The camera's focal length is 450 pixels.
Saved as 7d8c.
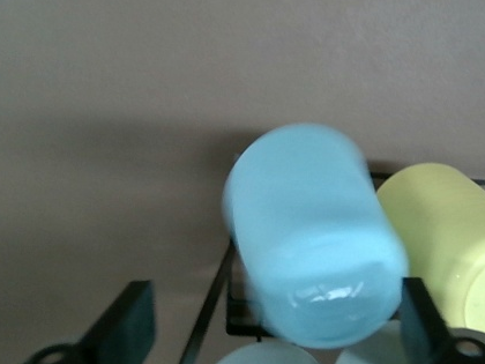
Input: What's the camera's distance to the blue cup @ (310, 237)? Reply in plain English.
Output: The scene depth at the blue cup @ (310, 237) is 16.2 centimeters.
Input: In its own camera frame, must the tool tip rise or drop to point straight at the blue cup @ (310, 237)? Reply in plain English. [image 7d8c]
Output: In the camera picture, the vertical way to aim at the blue cup @ (310, 237) is up.
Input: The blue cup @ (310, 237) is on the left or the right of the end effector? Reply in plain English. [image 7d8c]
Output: For alignment with the blue cup @ (310, 237), the direction of travel is right.
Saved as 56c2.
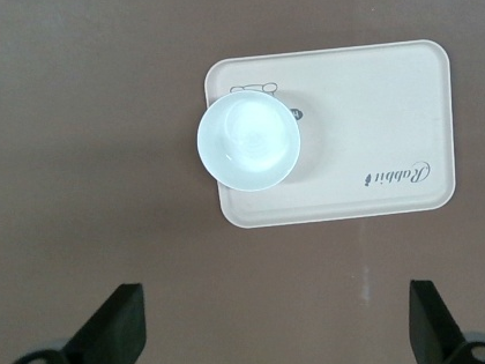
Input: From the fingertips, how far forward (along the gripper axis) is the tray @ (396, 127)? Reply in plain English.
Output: Moving straight along its axis, the tool tip reaches the level of the tray @ (396, 127) after 41.4 centimeters.
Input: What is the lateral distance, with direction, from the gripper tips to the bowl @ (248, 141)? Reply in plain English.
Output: Measured sideways from the fingers, the position of the bowl @ (248, 141) is 6.3 centimeters left.
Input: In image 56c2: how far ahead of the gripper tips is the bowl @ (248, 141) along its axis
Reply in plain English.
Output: Ignoring sideways offset, the bowl @ (248, 141) is ahead of the fingertips along the tool axis by 39.7 centimeters.
